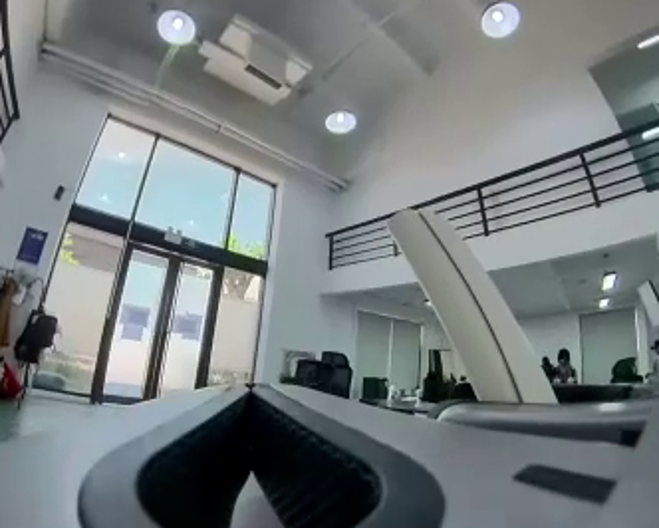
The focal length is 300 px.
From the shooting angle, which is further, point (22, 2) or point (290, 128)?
point (290, 128)

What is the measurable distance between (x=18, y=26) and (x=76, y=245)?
2477 millimetres

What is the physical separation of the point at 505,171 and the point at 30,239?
5.437 m

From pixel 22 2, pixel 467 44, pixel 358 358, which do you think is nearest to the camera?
pixel 22 2

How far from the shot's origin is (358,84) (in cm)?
402.8

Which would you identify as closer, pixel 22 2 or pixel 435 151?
pixel 22 2

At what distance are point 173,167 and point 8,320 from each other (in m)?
2.814

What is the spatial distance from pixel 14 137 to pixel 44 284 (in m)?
1.750

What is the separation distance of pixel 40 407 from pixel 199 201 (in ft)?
10.502

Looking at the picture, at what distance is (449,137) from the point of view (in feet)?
12.917

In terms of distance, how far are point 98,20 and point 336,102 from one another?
364.9cm

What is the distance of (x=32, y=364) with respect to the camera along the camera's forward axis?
6.805ft

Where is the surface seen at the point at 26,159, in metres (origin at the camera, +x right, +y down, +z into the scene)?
(-3.236, -1.095, 2.058)

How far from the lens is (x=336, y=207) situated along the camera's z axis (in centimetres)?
514.3

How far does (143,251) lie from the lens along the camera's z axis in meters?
3.251

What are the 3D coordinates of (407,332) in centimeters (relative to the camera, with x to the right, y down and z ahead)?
(161.6, 139.5, 623.5)

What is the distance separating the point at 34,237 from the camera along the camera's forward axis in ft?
7.038

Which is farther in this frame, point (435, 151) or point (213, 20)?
point (435, 151)

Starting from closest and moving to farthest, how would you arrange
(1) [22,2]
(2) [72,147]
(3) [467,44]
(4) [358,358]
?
(1) [22,2], (2) [72,147], (3) [467,44], (4) [358,358]

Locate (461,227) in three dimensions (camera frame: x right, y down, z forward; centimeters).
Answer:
(166.6, -43.1, 375.5)

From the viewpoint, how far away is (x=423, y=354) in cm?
637.0

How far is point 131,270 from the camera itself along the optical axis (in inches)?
123.20

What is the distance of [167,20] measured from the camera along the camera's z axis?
7.064ft
